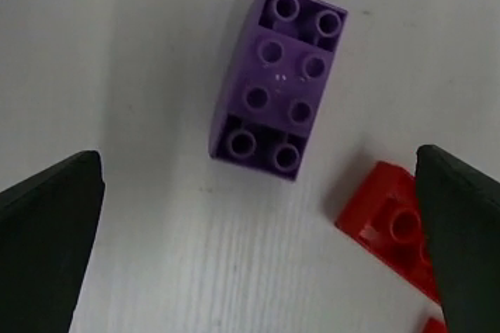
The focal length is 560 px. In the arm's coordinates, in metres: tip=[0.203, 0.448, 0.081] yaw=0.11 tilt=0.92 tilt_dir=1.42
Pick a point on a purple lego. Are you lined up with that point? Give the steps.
Purple lego: pixel (277, 77)
Going straight down, the gripper lands at: (227, 148)
Gap right in the picture: about 0.017 m
Gap up in the picture: about 0.023 m
Picture right, in the arm's axes = (cos(yaw), sin(yaw)) = (cos(0.11), sin(0.11)) = (0.994, 0.110)
Picture up, in the arm's axes = (-sin(yaw), cos(yaw)) = (-0.110, 0.994)
Move = gap right * picture right + gap up * picture up = 0.017 * (0.994, 0.110) + 0.023 * (-0.110, 0.994) = (0.014, 0.025) m
Goal = tip + move = (0.203, 0.448) + (0.014, 0.025) = (0.217, 0.473) m
Length of the move = sqrt(0.014^2 + 0.025^2) = 0.029 m
Lined up (within 0.02 m)? 0.029 >= 0.02, so no
